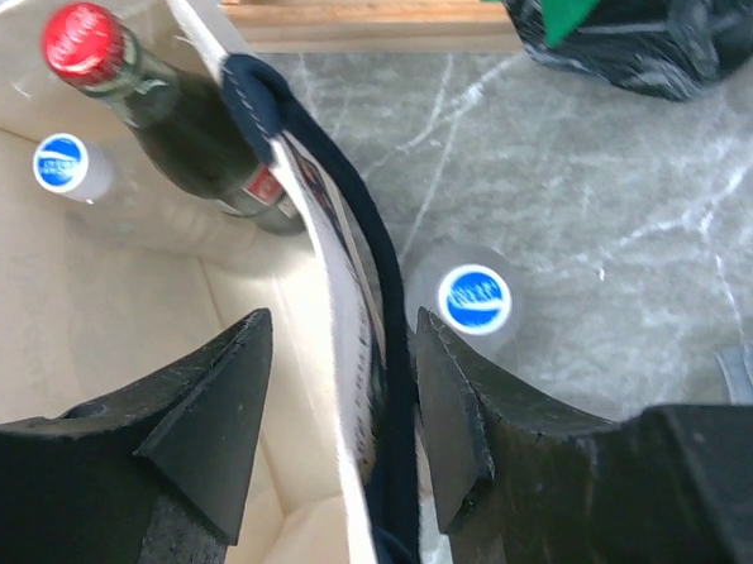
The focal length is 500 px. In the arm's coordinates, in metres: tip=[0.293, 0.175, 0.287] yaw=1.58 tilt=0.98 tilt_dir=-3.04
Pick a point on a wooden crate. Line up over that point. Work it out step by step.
Wooden crate: pixel (381, 15)
Spot straight below the gripper: (388, 315)
Error right in the image ≈ -0.010 m
Error up in the image ≈ 0.235 m
Image right, in the arm's axes = (cos(yaw), sin(yaw)) = (cos(1.58), sin(1.58)) = (-0.009, 1.000)
Image up, in the arm's axes = (-sin(yaw), cos(yaw)) = (-1.000, -0.009)
Move = error right · image right + error up · image up = -0.010 · (-0.009, 1.000) + 0.235 · (-1.000, -0.009) = (-0.235, -0.012) m
New position = tip + move = (0.293, 0.175) + (-0.235, -0.012) = (0.058, 0.163) m
Distance to move = √((-0.235)² + (-0.012)²) = 0.235 m
Lined up already (within 0.02 m)? 0.235 ≥ 0.02, so no
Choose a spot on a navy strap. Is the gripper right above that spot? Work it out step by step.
Navy strap: pixel (257, 95)
Spot straight below the gripper: (388, 315)
Error right in the image ≈ -0.033 m
Error up in the image ≈ 0.079 m
Image right, in the arm's axes = (cos(yaw), sin(yaw)) = (cos(1.58), sin(1.58)) = (-0.009, 1.000)
Image up, in the arm's axes = (-sin(yaw), cos(yaw)) = (-1.000, -0.009)
Move = error right · image right + error up · image up = -0.033 · (-0.009, 1.000) + 0.079 · (-1.000, -0.009) = (-0.079, -0.034) m
New position = tip + move = (0.293, 0.175) + (-0.079, -0.034) = (0.214, 0.141) m
Distance to move = √((-0.079)² + (-0.034)²) = 0.086 m
Lined up (within 0.02 m)? 0.086 ≥ 0.02, so no
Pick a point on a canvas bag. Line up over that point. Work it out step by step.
Canvas bag: pixel (308, 515)
Spot straight below the gripper: (388, 315)
Error right in the image ≈ -0.071 m
Error up in the image ≈ -0.155 m
Image right, in the arm's axes = (cos(yaw), sin(yaw)) = (cos(1.58), sin(1.58)) = (-0.009, 1.000)
Image up, in the arm's axes = (-sin(yaw), cos(yaw)) = (-1.000, -0.009)
Move = error right · image right + error up · image up = -0.071 · (-0.009, 1.000) + (-0.155) · (-1.000, -0.009) = (0.156, -0.070) m
New position = tip + move = (0.293, 0.175) + (0.156, -0.070) = (0.449, 0.105) m
Distance to move = √(0.156² + (-0.070)²) = 0.171 m
Lined up already (within 0.02 m)? 0.171 ≥ 0.02, so no
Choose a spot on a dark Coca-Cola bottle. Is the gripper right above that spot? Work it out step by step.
Dark Coca-Cola bottle: pixel (174, 110)
Spot straight below the gripper: (388, 315)
Error right in the image ≈ -0.078 m
Error up in the image ≈ 0.086 m
Image right, in the arm's axes = (cos(yaw), sin(yaw)) = (cos(1.58), sin(1.58)) = (-0.009, 1.000)
Image up, in the arm's axes = (-sin(yaw), cos(yaw)) = (-1.000, -0.009)
Move = error right · image right + error up · image up = -0.078 · (-0.009, 1.000) + 0.086 · (-1.000, -0.009) = (-0.085, -0.079) m
New position = tip + move = (0.293, 0.175) + (-0.085, -0.079) = (0.208, 0.096) m
Distance to move = √((-0.085)² + (-0.079)²) = 0.116 m
Lined up (within 0.02 m)? 0.116 ≥ 0.02, so no
